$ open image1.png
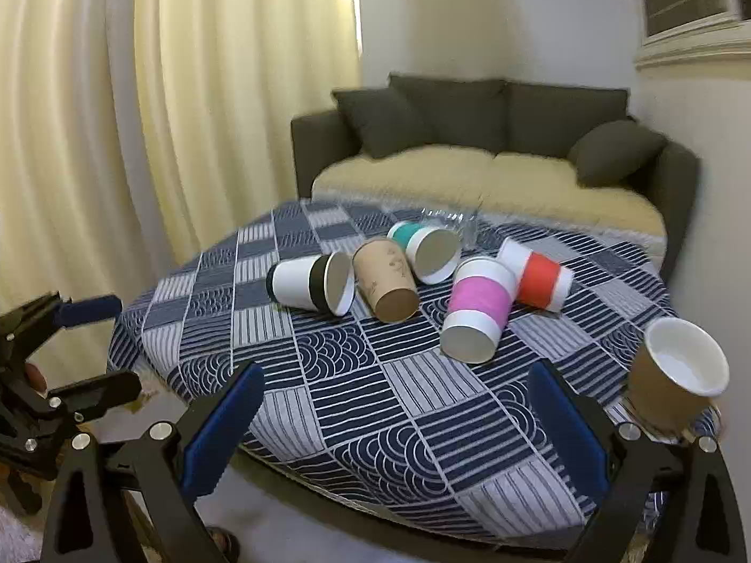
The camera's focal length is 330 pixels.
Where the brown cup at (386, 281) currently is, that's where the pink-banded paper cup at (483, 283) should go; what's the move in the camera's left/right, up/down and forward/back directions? Left: 9.5 cm, up: 0.1 cm, forward: 3.5 cm.
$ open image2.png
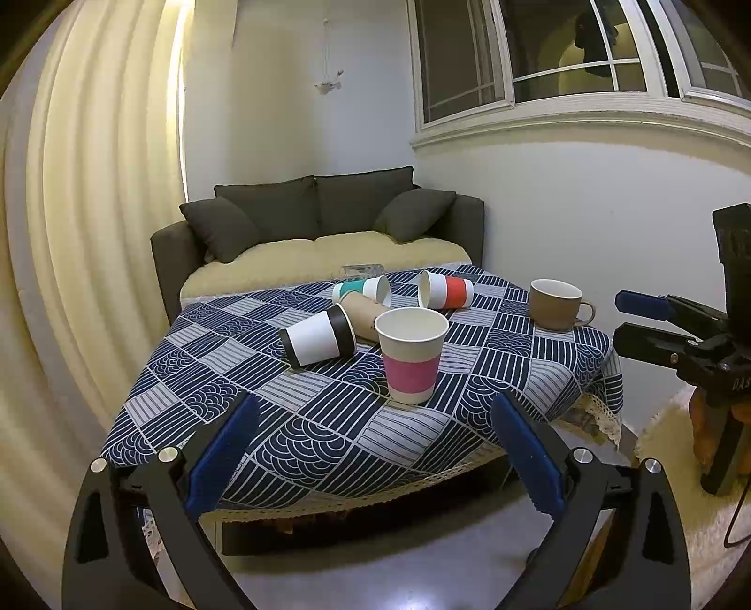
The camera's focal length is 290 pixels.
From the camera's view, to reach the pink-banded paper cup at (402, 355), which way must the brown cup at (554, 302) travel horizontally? Left.
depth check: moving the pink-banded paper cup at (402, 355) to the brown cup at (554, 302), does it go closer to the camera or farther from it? Farther.
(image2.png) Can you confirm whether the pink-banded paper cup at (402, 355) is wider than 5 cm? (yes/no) Yes.
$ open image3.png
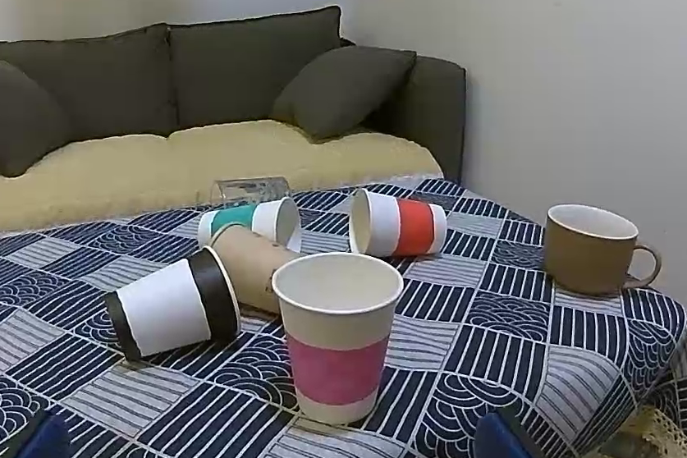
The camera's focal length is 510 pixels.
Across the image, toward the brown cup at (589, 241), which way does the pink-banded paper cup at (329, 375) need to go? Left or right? Right.
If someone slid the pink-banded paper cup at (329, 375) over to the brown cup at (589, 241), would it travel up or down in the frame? Up.
